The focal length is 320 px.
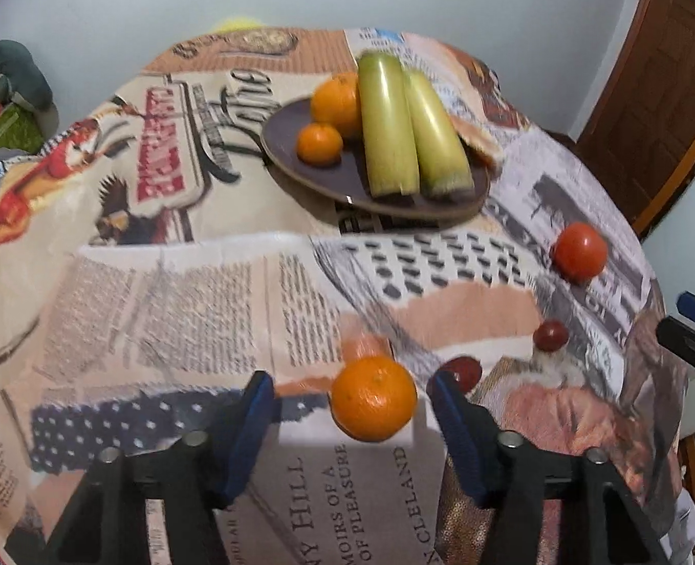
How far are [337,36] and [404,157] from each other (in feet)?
1.531

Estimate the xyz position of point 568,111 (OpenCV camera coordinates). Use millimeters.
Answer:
(1455, -1167, 1482)

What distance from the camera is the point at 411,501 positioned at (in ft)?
0.365

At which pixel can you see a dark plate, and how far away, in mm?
(303, 171), 203 mm

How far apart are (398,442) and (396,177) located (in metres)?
0.150

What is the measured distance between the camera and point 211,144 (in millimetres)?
233

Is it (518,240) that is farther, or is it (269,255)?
(518,240)

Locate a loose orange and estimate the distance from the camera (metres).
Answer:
[373, 399], 0.118 metres

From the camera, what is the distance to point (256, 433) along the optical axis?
8.7 cm

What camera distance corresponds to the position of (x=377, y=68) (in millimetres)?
181

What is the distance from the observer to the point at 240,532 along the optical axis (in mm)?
94

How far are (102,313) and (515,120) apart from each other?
50.4 centimetres

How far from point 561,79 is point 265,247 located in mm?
2108

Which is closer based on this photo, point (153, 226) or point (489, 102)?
point (153, 226)

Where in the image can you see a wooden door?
(661, 94)

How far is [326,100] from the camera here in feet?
0.714

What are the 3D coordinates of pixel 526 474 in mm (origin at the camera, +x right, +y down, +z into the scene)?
(40, 43, 53)

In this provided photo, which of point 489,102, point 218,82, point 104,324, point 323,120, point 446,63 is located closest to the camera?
point 104,324

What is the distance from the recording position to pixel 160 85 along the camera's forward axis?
0.304m

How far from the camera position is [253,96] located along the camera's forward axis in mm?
322
